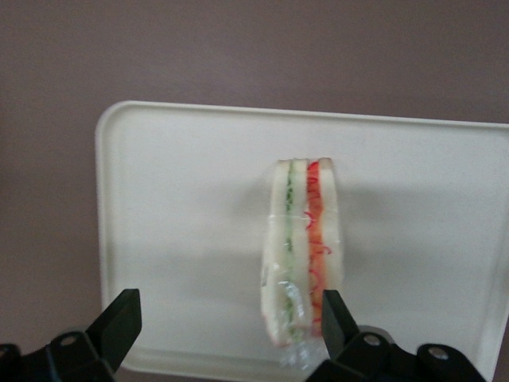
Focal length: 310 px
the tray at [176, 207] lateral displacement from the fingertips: 6cm to the left
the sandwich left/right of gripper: right
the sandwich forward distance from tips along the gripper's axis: 5cm
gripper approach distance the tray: 13cm
